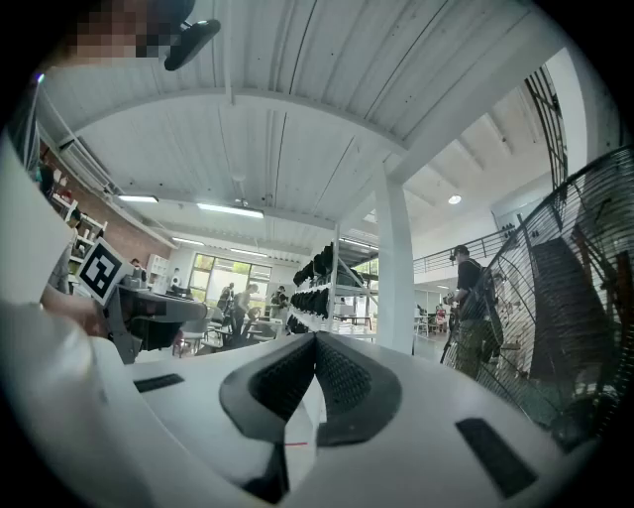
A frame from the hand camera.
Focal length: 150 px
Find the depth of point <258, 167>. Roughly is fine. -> Close to 175 centimeters.
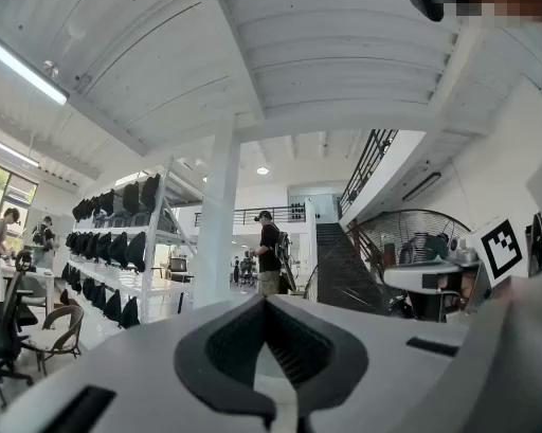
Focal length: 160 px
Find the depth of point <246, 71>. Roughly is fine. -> Close to 102 centimeters.
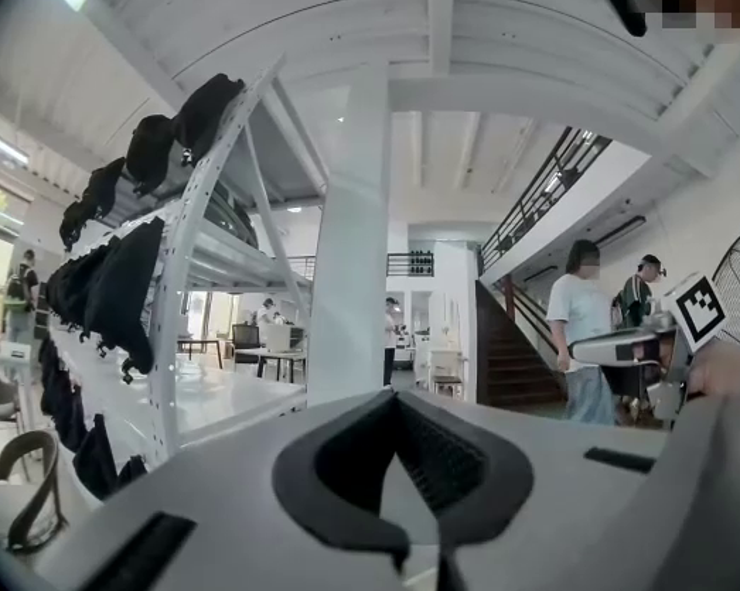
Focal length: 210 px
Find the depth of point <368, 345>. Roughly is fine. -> Close to 64 centimeters.
